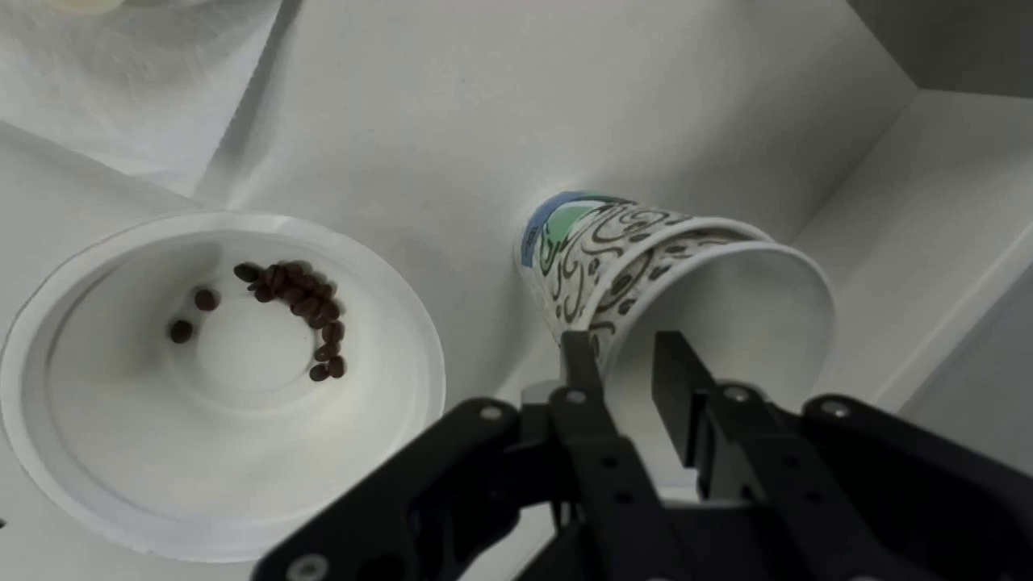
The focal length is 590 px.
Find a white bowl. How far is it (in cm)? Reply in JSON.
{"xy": [387, 323], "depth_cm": 26.4}
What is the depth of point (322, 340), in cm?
28.4
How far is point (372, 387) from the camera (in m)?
0.288
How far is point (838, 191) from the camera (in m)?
0.347
